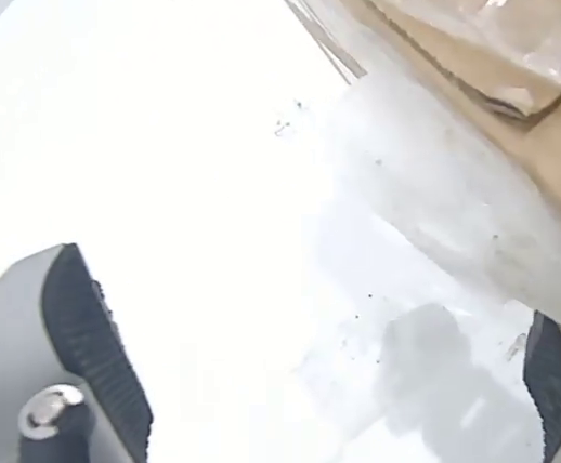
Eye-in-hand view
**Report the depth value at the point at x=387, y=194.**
approx. 25.2 cm

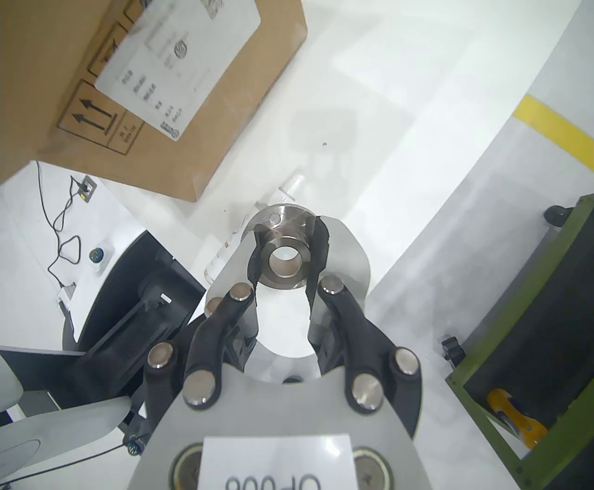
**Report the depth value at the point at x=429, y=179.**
approx. 20.5 cm

